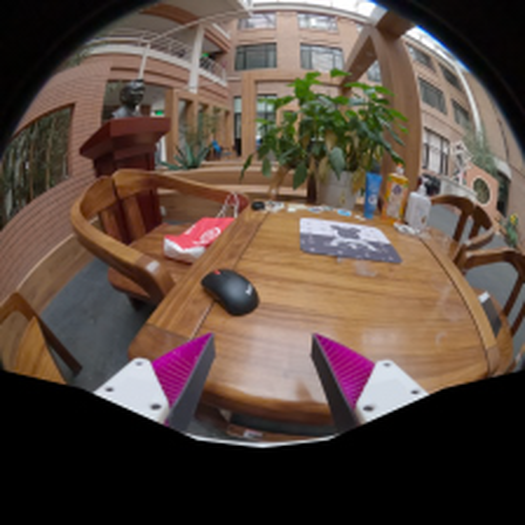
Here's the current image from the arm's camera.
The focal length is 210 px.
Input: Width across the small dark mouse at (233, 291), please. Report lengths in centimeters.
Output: 4.4 cm
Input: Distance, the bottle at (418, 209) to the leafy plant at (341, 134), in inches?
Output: 25.8 in
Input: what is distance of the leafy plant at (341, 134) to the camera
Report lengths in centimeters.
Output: 92.8 cm
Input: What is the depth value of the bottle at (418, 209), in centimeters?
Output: 55.9 cm
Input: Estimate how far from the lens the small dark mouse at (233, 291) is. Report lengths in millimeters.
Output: 286 mm
